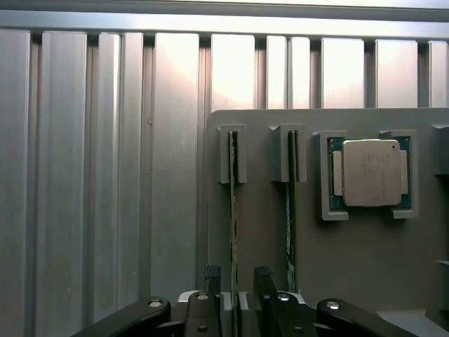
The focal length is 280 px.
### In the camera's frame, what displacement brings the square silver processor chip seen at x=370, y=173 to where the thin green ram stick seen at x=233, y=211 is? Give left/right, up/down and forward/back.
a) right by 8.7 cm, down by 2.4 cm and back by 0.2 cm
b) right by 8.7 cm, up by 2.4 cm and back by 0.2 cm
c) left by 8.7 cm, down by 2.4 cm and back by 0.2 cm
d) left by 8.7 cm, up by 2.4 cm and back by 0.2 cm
c

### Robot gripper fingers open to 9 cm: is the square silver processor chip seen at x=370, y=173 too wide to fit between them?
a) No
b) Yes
a

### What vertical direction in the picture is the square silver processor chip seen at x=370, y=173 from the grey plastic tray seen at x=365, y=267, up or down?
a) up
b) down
a

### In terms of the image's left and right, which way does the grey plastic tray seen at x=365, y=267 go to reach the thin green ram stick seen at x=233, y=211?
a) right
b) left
b

